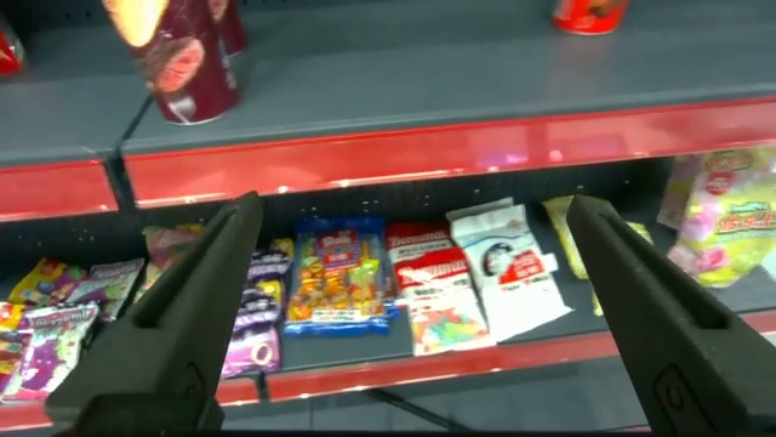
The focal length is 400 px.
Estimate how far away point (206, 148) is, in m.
0.302
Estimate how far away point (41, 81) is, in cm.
39.7
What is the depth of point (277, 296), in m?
0.671
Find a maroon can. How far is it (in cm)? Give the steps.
Location: (167, 30)
Opposite edges: (140, 68), (217, 30)
Apparent span = √((217 − 140)² + (68 − 30)²) = 86 px
Real span ≈ 6.3 cm
Distance = focal length × real span / apparent span = 400 × 6.3 / 86 = 29.3 cm
